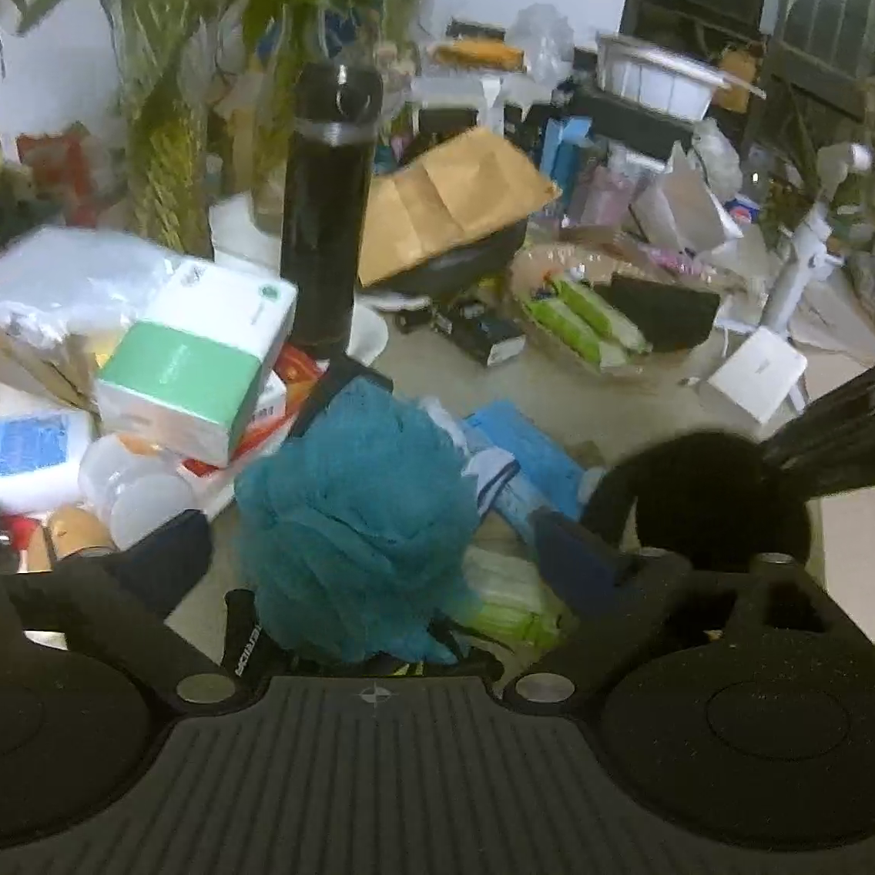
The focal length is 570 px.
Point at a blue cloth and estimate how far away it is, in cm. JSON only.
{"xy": [360, 518], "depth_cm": 22.3}
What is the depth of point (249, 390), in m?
0.315
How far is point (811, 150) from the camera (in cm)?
115.9
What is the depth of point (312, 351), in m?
0.445
